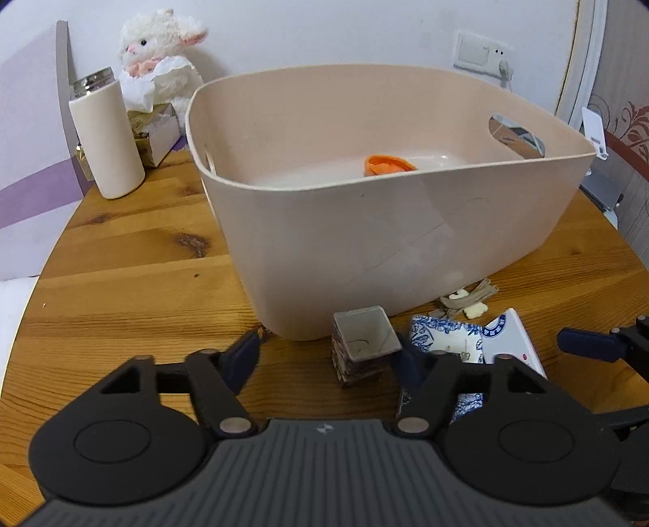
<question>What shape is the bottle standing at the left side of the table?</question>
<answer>The bottle is a tall cylinder.</answer>
<question>Is the white plush lamb at (x=160, y=57) farther from the camera than the round wooden table at (x=122, y=292), or is it the other way around?</question>
<answer>The white plush lamb</answer>
<question>Need depth of the surface at (x=214, y=122) from the camera.</question>
<answer>Approximately 21.6 cm</answer>
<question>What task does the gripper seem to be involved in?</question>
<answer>Tidying small items on a table</answer>
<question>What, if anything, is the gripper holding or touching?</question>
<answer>The gripper does not appear to be holding anything, though small items lie just beyond its open fingers.</answer>
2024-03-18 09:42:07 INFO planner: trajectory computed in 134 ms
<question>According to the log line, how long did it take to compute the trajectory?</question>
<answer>The trajectory was computed in 134 ms.</answer>
<question>Need the farther of the cream tumbler at (x=108, y=138) and the beige plastic bin at (x=405, y=226) from the camera.</question>
<answer>The cream tumbler</answer>
